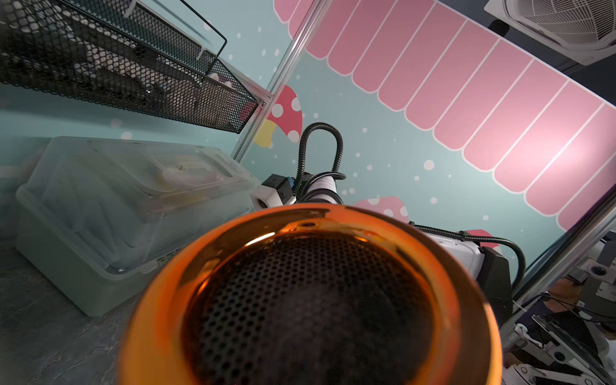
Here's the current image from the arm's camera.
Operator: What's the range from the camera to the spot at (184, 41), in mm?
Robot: About 416 millimeters
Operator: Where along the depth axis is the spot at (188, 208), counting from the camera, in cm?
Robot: About 39.7 centimeters
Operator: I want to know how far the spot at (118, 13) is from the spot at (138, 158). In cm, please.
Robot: About 20.6 centimeters
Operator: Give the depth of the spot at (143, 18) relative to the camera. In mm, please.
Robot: About 342 millimeters
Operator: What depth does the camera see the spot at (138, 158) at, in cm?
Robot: About 38.7 centimeters
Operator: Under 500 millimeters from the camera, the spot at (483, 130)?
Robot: Nope
